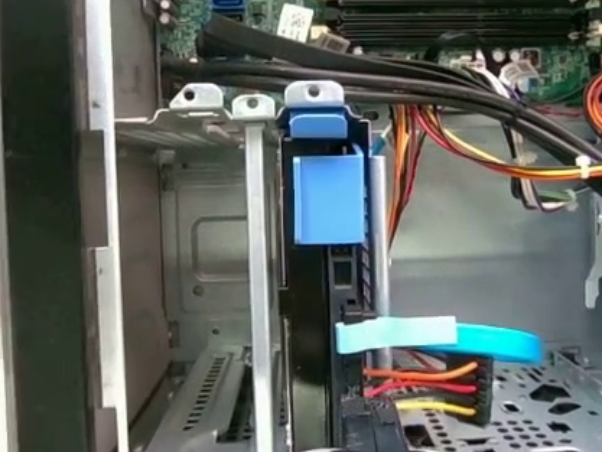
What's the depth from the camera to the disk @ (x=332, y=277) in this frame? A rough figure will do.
Roughly 17 cm.

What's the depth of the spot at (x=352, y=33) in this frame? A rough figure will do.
Roughly 29 cm.

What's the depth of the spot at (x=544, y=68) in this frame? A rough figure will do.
Roughly 30 cm.

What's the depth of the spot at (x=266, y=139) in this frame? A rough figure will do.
Roughly 18 cm.

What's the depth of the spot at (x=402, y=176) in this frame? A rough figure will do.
Roughly 26 cm.

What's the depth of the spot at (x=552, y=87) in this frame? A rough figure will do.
Roughly 31 cm.

